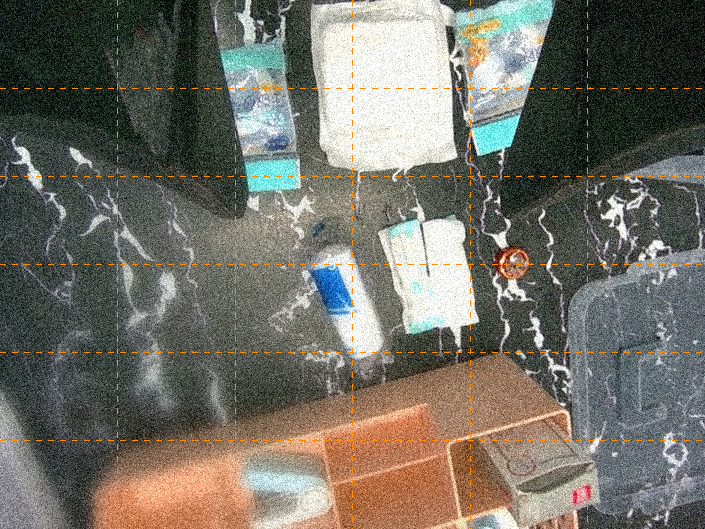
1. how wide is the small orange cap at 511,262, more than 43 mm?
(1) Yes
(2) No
2
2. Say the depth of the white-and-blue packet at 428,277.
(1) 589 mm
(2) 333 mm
2
